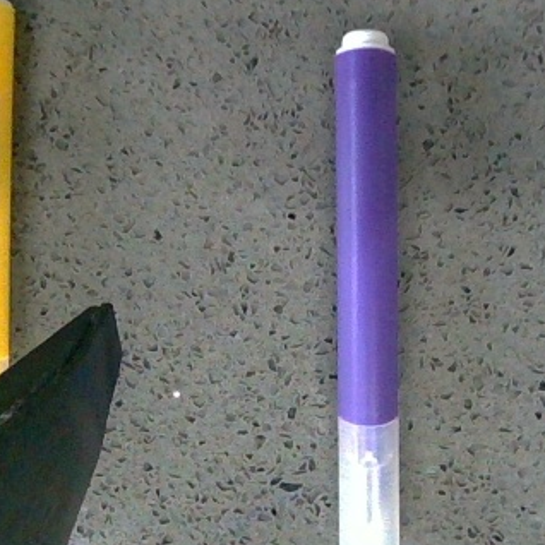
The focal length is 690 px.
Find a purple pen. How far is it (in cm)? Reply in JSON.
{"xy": [367, 192], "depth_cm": 17.1}
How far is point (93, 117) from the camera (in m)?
0.183
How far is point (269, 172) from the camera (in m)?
0.182
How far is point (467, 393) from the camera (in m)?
0.178
